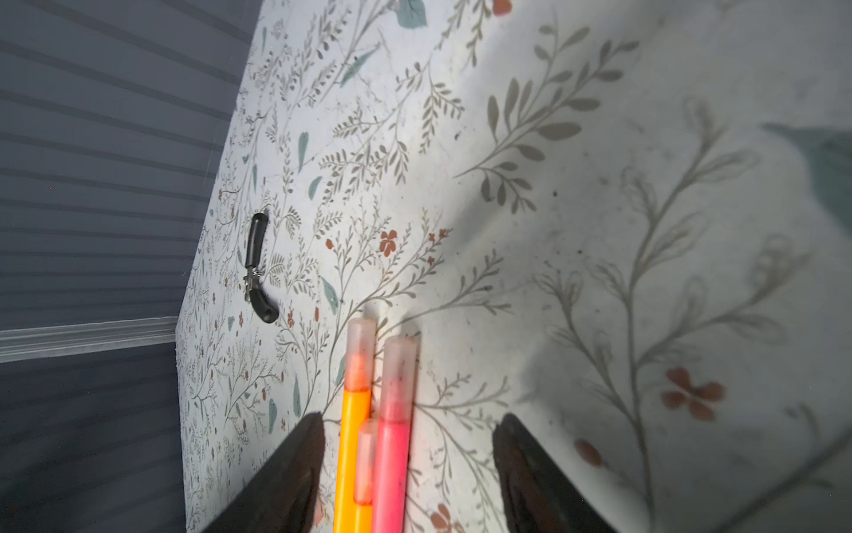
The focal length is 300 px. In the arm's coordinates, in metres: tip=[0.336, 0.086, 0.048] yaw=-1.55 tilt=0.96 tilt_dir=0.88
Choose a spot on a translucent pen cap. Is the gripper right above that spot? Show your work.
Translucent pen cap: pixel (362, 326)
Going straight down, the gripper lands at: (476, 400)
Error right in the picture ~ -0.066 m
Error up in the picture ~ 0.024 m
Picture right, in the arm's axes = (cos(yaw), sin(yaw)) = (cos(-1.55), sin(-1.55)) = (0.021, -1.000)
Picture up, in the arm's axes = (-sin(yaw), cos(yaw)) = (1.000, 0.021)
Move = error right * picture right + error up * picture up = -0.066 * (0.021, -1.000) + 0.024 * (1.000, 0.021) = (0.023, 0.067) m
Target = tip + move = (0.336, 0.086) + (0.023, 0.067) = (0.359, 0.153) m
Distance to move = sqrt(0.023**2 + 0.067**2) = 0.071 m
Lined up (within 0.02 m)? 0.071 >= 0.02, so no
